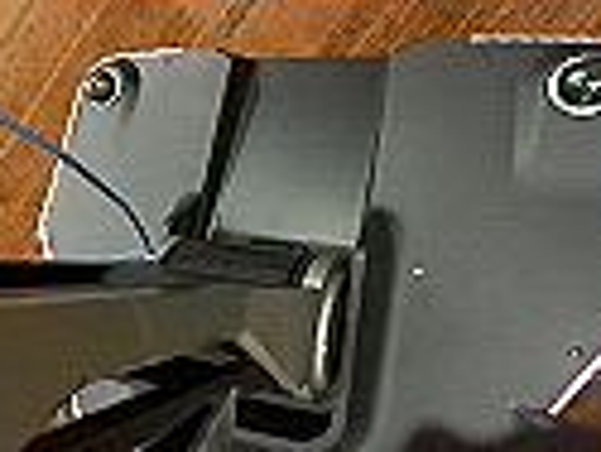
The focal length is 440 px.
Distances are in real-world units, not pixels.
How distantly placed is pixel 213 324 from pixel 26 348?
0.316 ft

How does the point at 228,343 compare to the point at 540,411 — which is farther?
the point at 540,411

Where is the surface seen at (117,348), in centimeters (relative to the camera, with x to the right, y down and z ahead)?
(-7.1, 4.8, 16.9)

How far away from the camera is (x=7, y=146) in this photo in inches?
38.57

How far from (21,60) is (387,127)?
0.93 m

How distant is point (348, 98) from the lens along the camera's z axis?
1.636 feet

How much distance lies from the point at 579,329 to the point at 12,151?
1099 millimetres

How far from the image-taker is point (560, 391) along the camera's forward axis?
0.35 meters

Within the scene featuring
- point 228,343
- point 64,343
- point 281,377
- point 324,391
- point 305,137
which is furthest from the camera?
point 305,137

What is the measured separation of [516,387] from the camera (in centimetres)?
36.2

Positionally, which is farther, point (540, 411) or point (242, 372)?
point (540, 411)

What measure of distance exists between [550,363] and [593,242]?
0.11 m

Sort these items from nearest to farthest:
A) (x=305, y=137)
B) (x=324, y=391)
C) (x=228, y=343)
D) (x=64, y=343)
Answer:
(x=64, y=343)
(x=228, y=343)
(x=324, y=391)
(x=305, y=137)

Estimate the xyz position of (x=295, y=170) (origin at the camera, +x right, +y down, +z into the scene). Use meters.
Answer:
(-0.005, -0.063, 0.491)

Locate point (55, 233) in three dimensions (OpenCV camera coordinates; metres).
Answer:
(-0.310, 0.009, 0.554)

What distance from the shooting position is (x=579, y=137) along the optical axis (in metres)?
0.39

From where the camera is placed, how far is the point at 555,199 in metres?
0.38

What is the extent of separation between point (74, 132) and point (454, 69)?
0.47 m

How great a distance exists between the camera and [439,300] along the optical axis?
1.269 ft

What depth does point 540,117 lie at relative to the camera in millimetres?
397

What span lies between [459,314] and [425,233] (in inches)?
3.10

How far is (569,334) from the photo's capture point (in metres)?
0.36

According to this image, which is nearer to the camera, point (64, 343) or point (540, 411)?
point (64, 343)
